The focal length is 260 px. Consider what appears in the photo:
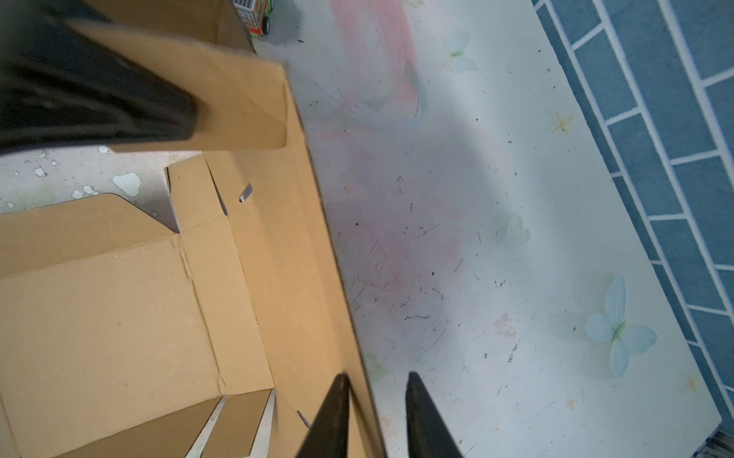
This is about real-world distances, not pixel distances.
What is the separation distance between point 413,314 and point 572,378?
22.3 centimetres

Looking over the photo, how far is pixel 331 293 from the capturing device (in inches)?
3.57

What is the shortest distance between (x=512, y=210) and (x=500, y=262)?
0.192ft

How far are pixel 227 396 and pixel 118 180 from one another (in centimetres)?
19.7

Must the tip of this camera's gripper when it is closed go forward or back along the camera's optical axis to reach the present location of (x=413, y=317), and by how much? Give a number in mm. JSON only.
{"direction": "forward", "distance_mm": 181}

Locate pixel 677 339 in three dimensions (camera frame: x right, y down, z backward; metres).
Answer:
(0.417, 0.127, -0.353)

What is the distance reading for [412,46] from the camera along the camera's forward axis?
0.277m

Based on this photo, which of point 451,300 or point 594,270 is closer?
point 451,300

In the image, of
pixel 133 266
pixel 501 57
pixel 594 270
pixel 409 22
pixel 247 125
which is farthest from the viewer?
pixel 594 270

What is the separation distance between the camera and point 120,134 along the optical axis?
6.4cm

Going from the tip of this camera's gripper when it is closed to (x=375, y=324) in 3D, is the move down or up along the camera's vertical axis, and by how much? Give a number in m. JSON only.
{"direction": "down", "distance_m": 0.031}

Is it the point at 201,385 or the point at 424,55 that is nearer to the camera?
the point at 201,385

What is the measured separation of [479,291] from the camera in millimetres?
292

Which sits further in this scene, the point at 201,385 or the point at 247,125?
the point at 201,385

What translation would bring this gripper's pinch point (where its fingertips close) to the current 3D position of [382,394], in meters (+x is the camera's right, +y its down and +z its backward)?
(0.010, 0.099, -0.174)

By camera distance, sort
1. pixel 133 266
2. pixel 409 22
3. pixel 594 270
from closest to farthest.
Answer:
pixel 133 266
pixel 409 22
pixel 594 270

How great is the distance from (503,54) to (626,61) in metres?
0.119

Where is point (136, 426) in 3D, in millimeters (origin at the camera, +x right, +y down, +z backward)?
(-196, 144, -212)

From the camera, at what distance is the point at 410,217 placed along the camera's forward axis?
0.275 metres

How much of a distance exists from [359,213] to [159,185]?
17.8cm

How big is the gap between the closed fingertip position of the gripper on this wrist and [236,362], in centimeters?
18.3

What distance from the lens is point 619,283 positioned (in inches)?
13.09

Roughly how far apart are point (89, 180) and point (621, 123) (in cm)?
53.9

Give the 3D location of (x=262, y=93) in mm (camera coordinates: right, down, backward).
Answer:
(-28, -35, -66)

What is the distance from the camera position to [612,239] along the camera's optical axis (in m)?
0.330

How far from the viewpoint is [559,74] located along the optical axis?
0.314m

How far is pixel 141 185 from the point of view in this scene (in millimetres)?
224
